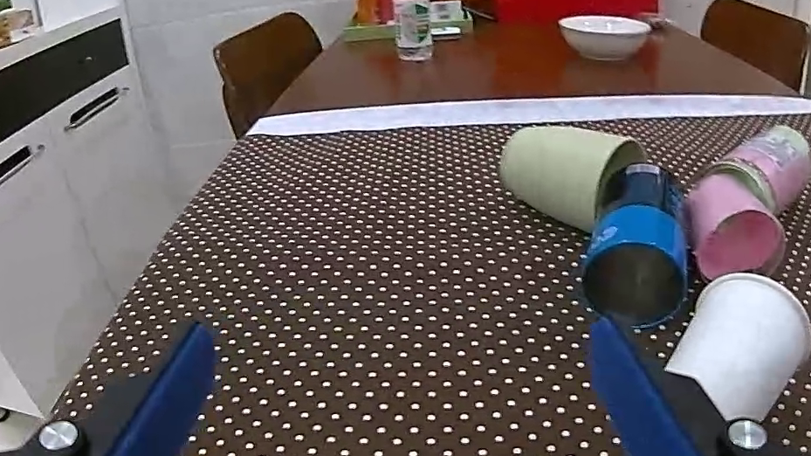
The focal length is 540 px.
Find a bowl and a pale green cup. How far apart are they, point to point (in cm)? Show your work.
Bowl: pixel (601, 38), depth ≈ 83.9 cm
Pale green cup: pixel (552, 169), depth ≈ 39.5 cm
Offset in the image plane ≈ 32.1 cm
Depth offset = 83.9 − 39.5 = 44.4 cm
Distance = √(offset in the image plane² + depth offset²) = √(32.1² + 44.4²) = 54.8 cm
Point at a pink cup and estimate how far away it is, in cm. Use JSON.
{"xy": [736, 236], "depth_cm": 30.5}
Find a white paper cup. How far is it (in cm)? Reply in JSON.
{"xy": [745, 342], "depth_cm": 20.2}
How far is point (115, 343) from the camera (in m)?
0.324
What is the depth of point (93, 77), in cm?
130.4
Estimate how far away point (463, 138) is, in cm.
59.9
